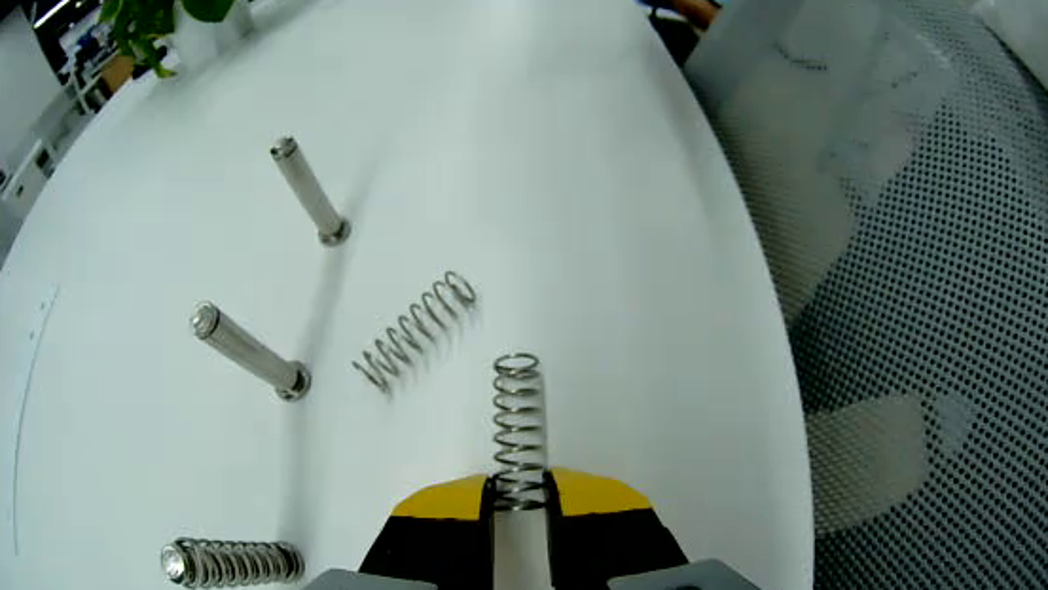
Would a rightward swipe starting at the fitted spring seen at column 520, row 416, as seen by the camera, head toward the bare metal pin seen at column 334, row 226? no
Would a block dropped immediately to the image-left of the fitted spring crowd the space between the fitted spring and the bare metal pin? yes
